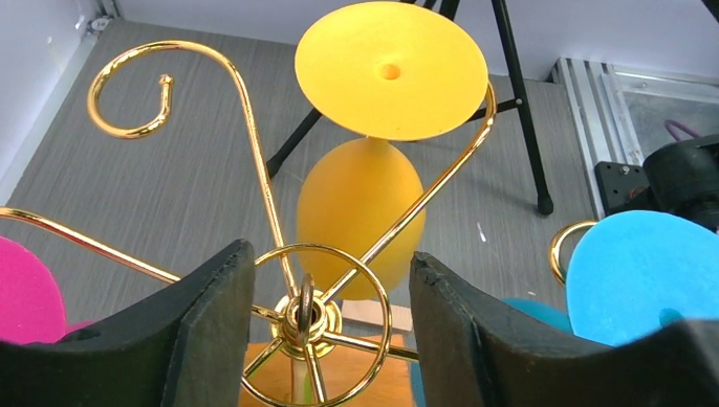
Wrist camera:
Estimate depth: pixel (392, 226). 23.3 cm
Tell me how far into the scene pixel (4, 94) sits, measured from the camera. 50.9 cm
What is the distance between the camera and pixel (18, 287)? 12.8 cm
